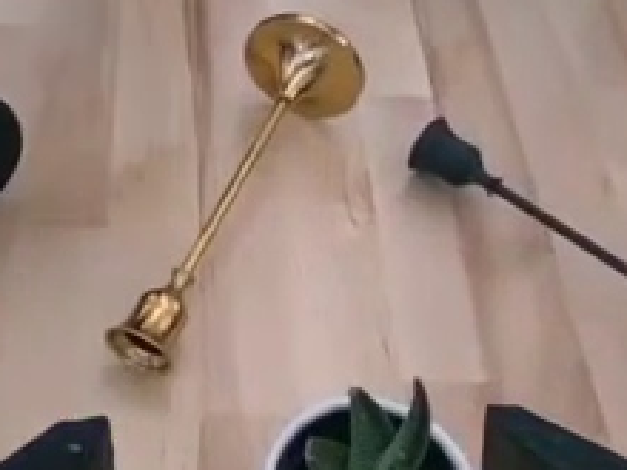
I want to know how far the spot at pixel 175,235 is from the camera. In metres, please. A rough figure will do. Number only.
0.46

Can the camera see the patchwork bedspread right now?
No.

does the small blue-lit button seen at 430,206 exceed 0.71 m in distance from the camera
Not visible.

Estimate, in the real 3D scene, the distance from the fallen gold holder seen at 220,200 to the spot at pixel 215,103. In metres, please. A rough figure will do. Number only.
0.09

